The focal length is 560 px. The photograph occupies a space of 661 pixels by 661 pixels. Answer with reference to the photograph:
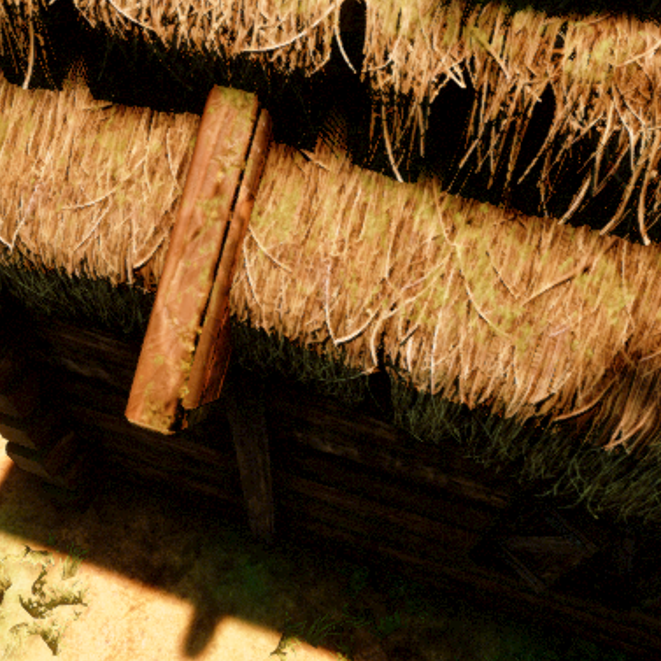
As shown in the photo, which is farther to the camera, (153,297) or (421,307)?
(153,297)

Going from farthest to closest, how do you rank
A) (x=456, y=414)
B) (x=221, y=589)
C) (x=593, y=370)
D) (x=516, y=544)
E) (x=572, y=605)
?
(x=221, y=589) → (x=572, y=605) → (x=516, y=544) → (x=456, y=414) → (x=593, y=370)

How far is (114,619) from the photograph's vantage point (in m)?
4.30

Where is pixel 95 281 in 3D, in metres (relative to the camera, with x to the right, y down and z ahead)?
(-0.80, -0.16, 1.93)

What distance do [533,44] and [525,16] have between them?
0.07m

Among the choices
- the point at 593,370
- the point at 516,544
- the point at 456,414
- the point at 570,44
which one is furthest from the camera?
the point at 516,544

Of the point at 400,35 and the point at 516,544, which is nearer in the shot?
the point at 400,35

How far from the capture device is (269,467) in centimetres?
349

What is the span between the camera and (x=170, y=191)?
1.80m

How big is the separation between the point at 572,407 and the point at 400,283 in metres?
0.64

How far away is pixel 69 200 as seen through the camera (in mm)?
1881

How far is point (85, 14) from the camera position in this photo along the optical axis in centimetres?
171

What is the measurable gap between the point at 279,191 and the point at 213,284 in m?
0.36

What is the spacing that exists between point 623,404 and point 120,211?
5.46 ft

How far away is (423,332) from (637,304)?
0.62 m

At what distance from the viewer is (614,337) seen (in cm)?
164

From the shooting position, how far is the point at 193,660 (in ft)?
13.6

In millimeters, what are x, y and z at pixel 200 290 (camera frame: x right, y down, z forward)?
(-392, -118, 1719)

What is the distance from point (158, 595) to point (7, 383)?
84.5 inches

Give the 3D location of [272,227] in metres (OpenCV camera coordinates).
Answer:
(-0.18, -0.32, 1.78)

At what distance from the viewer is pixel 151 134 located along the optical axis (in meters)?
1.85

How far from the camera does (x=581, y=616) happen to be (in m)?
3.97
